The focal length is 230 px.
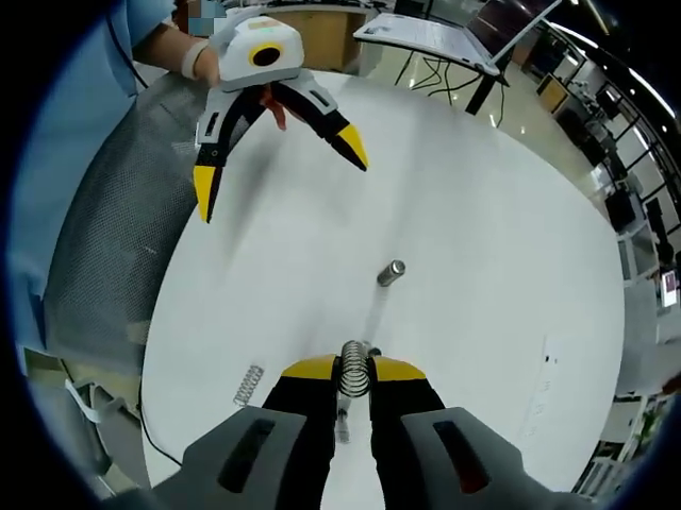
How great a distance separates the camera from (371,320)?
23.4 centimetres

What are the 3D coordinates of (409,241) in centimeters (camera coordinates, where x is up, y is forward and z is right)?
(2.2, 26.6, 7.2)

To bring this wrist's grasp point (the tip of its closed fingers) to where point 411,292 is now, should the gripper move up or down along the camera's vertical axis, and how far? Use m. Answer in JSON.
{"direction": "up", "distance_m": 0.025}

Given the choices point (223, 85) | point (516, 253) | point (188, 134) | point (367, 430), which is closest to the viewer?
point (223, 85)

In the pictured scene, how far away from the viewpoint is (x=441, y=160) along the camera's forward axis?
0.316m

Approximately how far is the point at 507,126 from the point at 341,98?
2.378 m

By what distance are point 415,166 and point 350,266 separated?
18.4cm

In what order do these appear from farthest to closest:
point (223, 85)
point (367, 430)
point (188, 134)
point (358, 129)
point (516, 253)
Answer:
point (358, 129) > point (516, 253) > point (188, 134) > point (367, 430) > point (223, 85)

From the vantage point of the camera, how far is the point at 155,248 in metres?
0.232

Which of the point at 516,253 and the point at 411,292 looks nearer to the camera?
the point at 411,292

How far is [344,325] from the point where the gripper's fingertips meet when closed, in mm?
105

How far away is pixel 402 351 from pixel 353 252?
123 millimetres

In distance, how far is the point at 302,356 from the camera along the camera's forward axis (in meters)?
0.216

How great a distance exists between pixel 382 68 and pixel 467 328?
2.573 meters

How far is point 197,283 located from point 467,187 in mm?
400

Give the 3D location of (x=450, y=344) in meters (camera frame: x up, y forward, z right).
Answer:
(-0.099, 0.232, 0.118)

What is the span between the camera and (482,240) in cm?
27.9

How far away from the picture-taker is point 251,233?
251mm

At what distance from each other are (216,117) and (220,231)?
14.4 centimetres

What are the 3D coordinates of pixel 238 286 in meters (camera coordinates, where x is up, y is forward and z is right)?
(-0.029, 0.231, -0.124)

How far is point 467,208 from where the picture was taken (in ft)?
0.958

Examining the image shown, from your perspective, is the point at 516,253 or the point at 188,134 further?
the point at 516,253

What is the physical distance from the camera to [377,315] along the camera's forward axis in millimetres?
236

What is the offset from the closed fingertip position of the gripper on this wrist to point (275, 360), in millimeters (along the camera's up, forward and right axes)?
(-44, 86, -82)

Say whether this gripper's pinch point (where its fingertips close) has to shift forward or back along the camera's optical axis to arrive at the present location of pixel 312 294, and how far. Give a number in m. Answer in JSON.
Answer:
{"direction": "forward", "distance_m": 0.111}

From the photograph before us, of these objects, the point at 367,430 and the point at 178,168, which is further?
the point at 178,168

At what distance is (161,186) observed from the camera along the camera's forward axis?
22.2 centimetres
